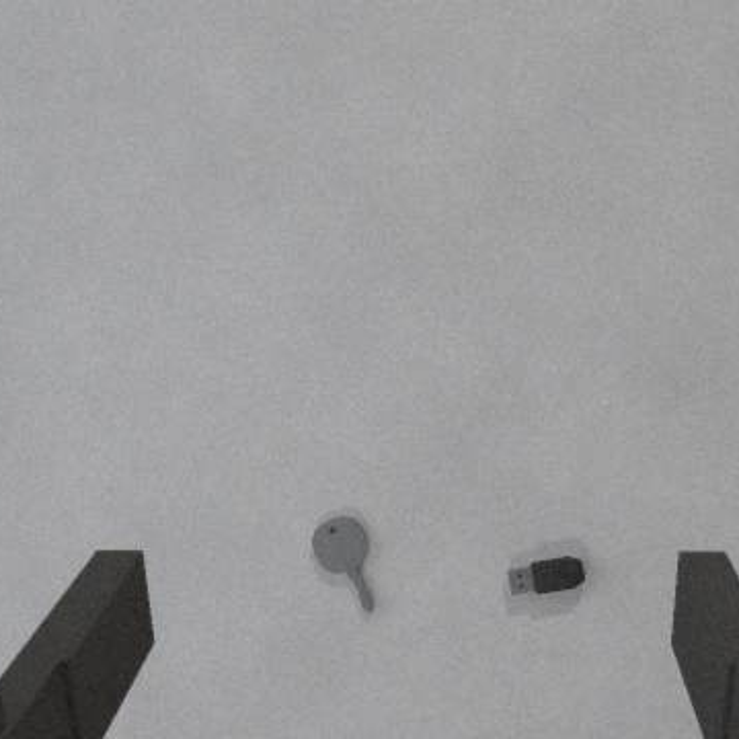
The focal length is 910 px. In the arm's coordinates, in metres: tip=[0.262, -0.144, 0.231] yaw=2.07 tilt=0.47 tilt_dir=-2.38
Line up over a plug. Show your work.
Plug: at (547, 575)
Where the gripper would land: (526, 521)
Gap right in the image ~ 0.010 m
Gap up in the image ~ -0.026 m
Image right, in the arm's axes = (cos(yaw), sin(yaw)) = (cos(2.07), sin(2.07)) = (-0.479, 0.878)
Image up, in the arm's axes = (-sin(yaw), cos(yaw)) = (-0.878, -0.479)
Move = gap right * image right + gap up * image up = 0.010 * (-0.479, 0.878) + (-0.026) * (-0.878, -0.479) = (0.018, 0.021) m
New position = tip + move = (0.262, -0.144) + (0.018, 0.021) = (0.280, -0.123) m
Length of the move = sqrt(0.018**2 + 0.021**2) = 0.028 m
Lined up before the move (within 0.02 m)? 0.028 >= 0.02, so no
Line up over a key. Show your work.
Key: at (343, 553)
Where the gripper would land: (526, 521)
Gap right in the image ~ -0.092 m
Gap up in the image ~ -0.016 m
Image right, in the arm's axes = (cos(yaw), sin(yaw)) = (cos(2.07), sin(2.07)) = (-0.479, 0.878)
Image up, in the arm's axes = (-sin(yaw), cos(yaw)) = (-0.878, -0.479)
Move = gap right * image right + gap up * image up = -0.092 * (-0.479, 0.878) + (-0.016) * (-0.878, -0.479) = (0.058, -0.073) m
New position = tip + move = (0.262, -0.144) + (0.058, -0.073) = (0.320, -0.217) m
Length of the move = sqrt(0.058**2 + (-0.073)**2) = 0.093 m
Lined up before the move (within 0.02 m)? 0.093 >= 0.02, so no
